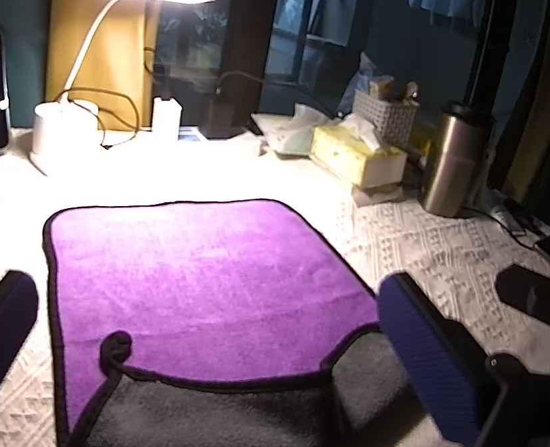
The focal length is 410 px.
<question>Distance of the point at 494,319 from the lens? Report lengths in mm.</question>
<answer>411 millimetres.</answer>
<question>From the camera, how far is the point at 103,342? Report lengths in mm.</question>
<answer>276 millimetres.</answer>
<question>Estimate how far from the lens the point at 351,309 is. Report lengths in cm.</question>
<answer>38.7 centimetres.</answer>
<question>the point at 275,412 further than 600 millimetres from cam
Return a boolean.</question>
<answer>False</answer>
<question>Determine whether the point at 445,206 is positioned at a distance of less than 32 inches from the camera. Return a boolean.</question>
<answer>True</answer>
